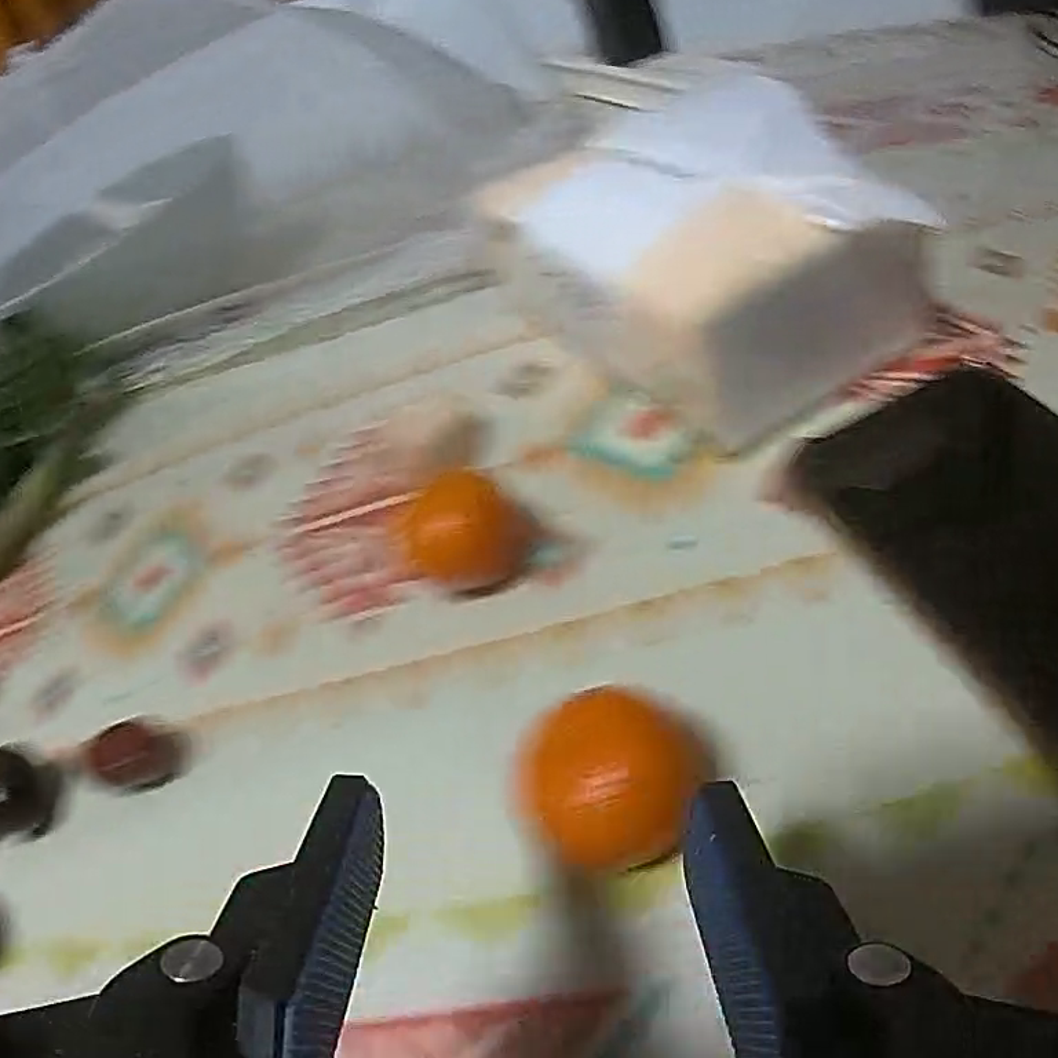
- breadth of the small orange at (467, 533): 3.3 cm
